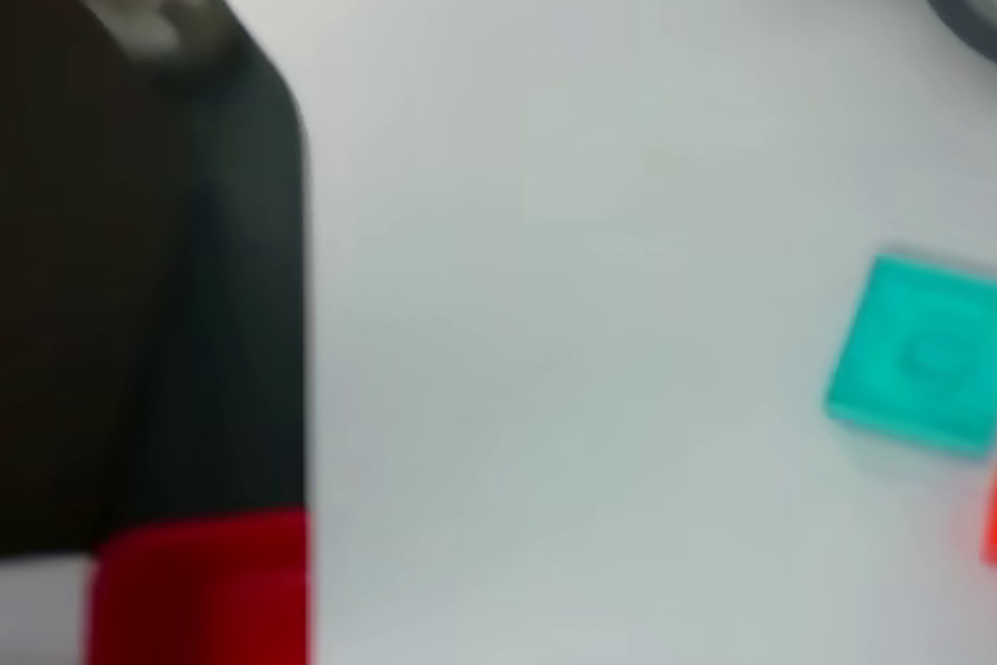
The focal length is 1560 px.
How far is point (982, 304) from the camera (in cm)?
29.9
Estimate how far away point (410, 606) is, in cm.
31.4
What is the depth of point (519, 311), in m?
0.326
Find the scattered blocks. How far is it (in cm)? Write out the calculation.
Pixel: (936, 348)
Edges: (905, 442), (956, 271)
Span in pixels = √((956 − 905)² + (442 − 271)²) = 178 px
True span ≈ 3.5 cm
Depth = focal length × true span ÷ span in pixels = 1560 × 3.5 ÷ 178 = 30.7 cm
